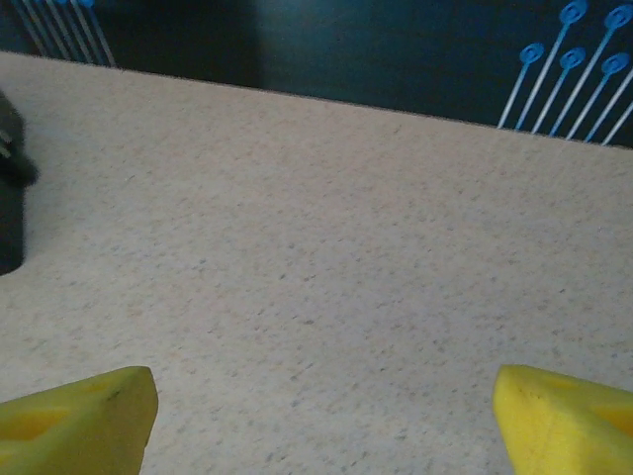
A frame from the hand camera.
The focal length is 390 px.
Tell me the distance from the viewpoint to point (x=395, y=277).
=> about 32.5 cm
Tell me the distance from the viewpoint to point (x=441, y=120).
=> about 44.8 cm
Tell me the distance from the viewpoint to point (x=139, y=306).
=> about 31.1 cm
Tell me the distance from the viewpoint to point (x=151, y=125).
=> about 44.8 cm
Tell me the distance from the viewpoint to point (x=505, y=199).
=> about 37.5 cm
